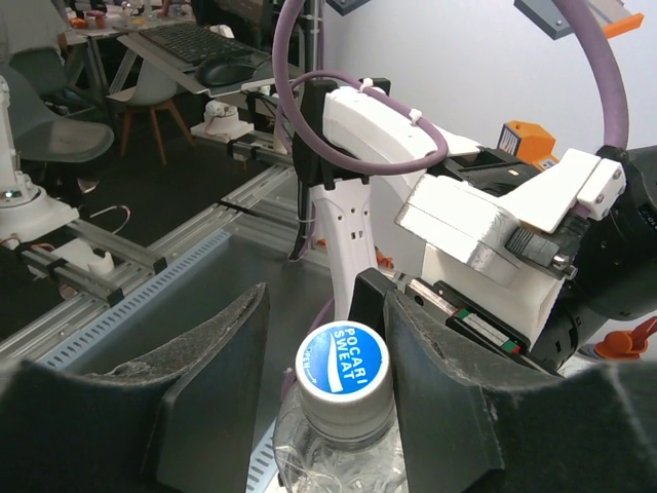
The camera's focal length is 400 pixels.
Operator: depth from camera for the bottle cap at (x=344, y=362)
A) 0.12 m B) 0.24 m
Robot: A
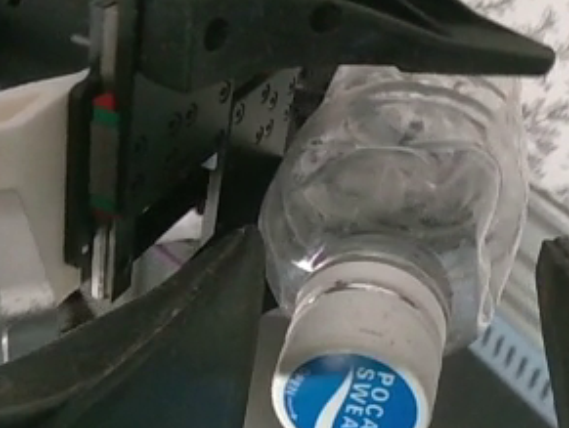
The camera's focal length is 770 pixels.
Operator: depth from camera for the point at (x=30, y=161)
A) 0.50 m B) 0.24 m C) 0.35 m D) 0.17 m
Robot: D
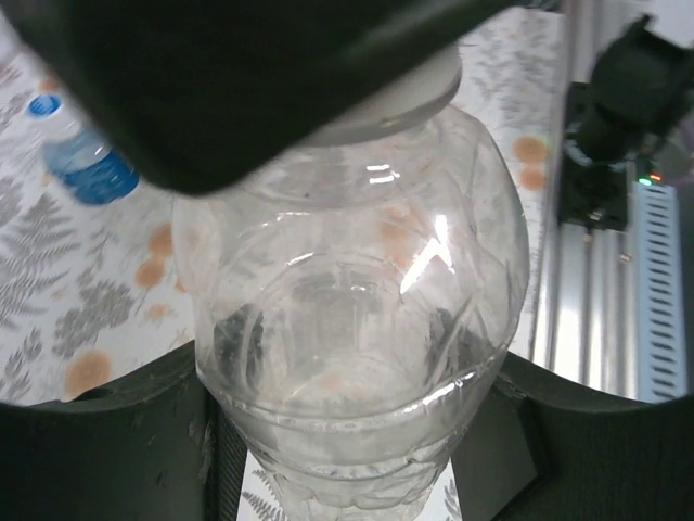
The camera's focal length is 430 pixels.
Operator: depth from camera for the metal rail at (x=575, y=314)
A) 3.00 m B) 0.40 m C) 0.78 m D) 1.53 m
Robot: B
